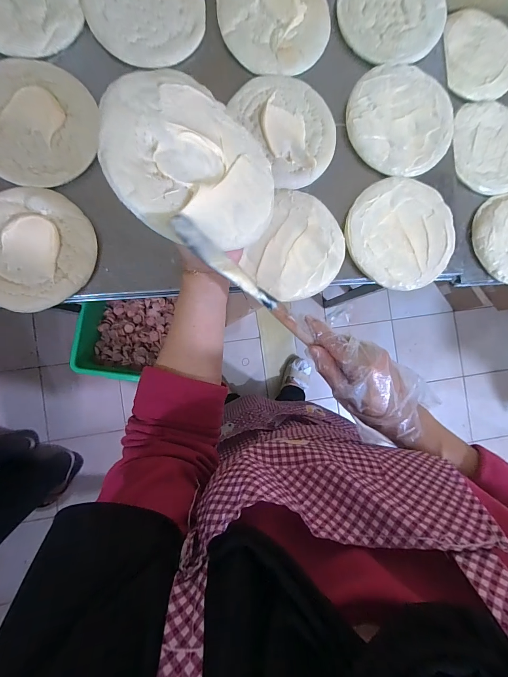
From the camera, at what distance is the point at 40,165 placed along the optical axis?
0.509 m

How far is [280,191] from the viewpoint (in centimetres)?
55.3

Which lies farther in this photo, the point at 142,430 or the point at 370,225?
the point at 370,225

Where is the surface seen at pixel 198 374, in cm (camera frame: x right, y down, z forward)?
(-6.0, 3.9, 33.7)

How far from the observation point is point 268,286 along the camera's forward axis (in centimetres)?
53.4

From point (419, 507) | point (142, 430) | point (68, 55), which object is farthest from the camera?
point (68, 55)

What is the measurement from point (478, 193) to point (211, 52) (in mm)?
613

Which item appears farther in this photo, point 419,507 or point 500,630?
point 419,507

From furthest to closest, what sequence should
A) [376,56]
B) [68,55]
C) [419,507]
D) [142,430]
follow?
[376,56], [68,55], [142,430], [419,507]

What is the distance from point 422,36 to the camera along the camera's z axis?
59.2 centimetres

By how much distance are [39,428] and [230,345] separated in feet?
2.858

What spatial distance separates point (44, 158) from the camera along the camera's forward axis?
0.511 m

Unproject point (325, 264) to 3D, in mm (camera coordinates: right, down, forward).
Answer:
(125, -131, 548)

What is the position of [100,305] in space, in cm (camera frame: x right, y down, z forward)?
(-46.4, -10.1, 93.8)

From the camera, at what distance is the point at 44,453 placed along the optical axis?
125.7 cm

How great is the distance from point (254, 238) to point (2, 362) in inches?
54.26

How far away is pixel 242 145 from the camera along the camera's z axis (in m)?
0.365

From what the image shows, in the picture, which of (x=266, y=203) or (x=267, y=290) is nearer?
(x=266, y=203)

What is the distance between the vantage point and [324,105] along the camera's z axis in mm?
573

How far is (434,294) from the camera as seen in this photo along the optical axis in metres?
1.425

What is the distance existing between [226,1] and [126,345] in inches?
31.32

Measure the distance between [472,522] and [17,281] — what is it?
63.6 cm

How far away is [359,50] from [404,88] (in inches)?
4.51
